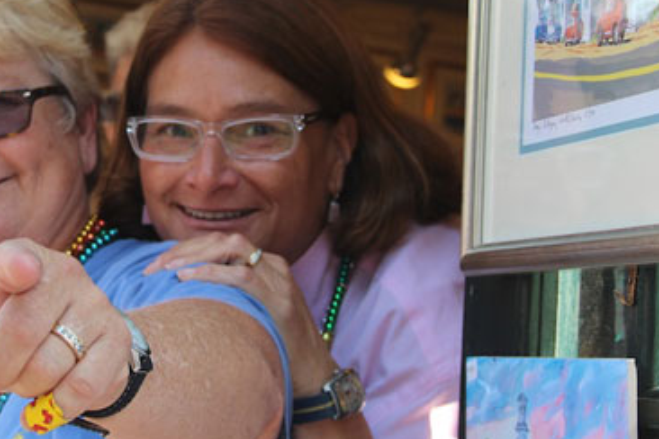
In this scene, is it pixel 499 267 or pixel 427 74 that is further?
pixel 427 74

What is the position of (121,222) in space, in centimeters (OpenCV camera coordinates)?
(-32, 0, 197)

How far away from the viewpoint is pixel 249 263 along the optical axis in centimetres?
147

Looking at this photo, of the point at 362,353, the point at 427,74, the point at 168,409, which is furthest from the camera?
the point at 427,74

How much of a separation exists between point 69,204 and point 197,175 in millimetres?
210

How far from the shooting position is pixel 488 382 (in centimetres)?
121

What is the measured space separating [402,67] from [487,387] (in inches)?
265

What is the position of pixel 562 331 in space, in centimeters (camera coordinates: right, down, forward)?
(20, 10, 113)

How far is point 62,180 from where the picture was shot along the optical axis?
1711 millimetres

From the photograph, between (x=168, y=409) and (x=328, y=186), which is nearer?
(x=168, y=409)

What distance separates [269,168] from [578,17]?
2.73 feet

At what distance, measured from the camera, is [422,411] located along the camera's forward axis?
1.65 metres

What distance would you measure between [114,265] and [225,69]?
1.39 ft

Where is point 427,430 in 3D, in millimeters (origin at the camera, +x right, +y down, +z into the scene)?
(122, 265, 1636)

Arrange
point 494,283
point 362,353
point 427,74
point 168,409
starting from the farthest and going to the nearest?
1. point 427,74
2. point 362,353
3. point 494,283
4. point 168,409

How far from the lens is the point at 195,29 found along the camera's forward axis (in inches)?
74.3

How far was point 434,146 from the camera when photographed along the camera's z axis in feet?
6.58

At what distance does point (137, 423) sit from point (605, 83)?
1.53 ft

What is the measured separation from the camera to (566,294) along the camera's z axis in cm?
113

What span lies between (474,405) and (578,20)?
376 millimetres

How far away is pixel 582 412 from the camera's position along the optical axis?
42.1 inches

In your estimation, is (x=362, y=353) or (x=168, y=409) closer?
(x=168, y=409)

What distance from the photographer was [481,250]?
1.20m
